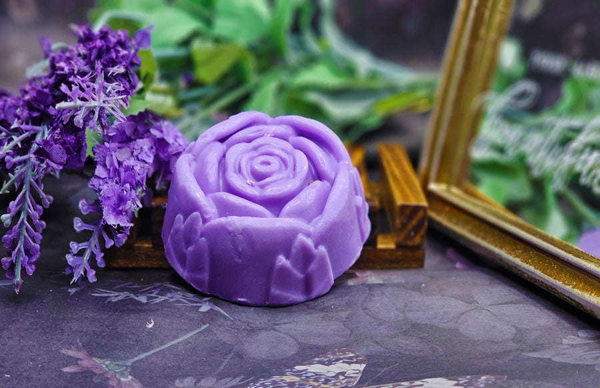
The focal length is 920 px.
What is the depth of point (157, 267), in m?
0.339
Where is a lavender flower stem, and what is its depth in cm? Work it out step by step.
Pixel: (22, 225)
Endpoints: (17, 291), (30, 158)
Size in the image = sqrt((30 - 17)^2 + (291 - 158)^2) = 134 px
Actual size ≈ 4.4 cm
Depth = focal length * actual size / size in the image = 920 * 4.4 / 134 = 30.2 cm
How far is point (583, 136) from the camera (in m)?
0.397
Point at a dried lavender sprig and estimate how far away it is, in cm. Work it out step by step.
Pixel: (125, 179)
Endpoints: (73, 280), (158, 116)
Size in the image = sqrt((158 - 73)^2 + (280 - 116)^2) = 185 px
Actual size ≈ 6.3 cm
Depth = focal length * actual size / size in the image = 920 * 6.3 / 185 = 31.3 cm
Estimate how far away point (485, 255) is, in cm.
35.7
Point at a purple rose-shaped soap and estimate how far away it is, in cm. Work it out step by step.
Pixel: (264, 210)
Endpoints: (162, 236), (362, 188)
Size in the image = sqrt((362 - 162)^2 + (236 - 188)^2) = 206 px
Actual size ≈ 7.0 cm
Depth = focal length * actual size / size in the image = 920 * 7.0 / 206 = 31.3 cm
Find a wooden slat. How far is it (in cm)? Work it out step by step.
Pixel: (403, 196)
Endpoints: (390, 144), (414, 245)
Size in the image = sqrt((414 - 390)^2 + (245 - 144)^2) = 104 px
Actual size ≈ 4.1 cm
Depth = focal length * actual size / size in the image = 920 * 4.1 / 104 = 36.3 cm
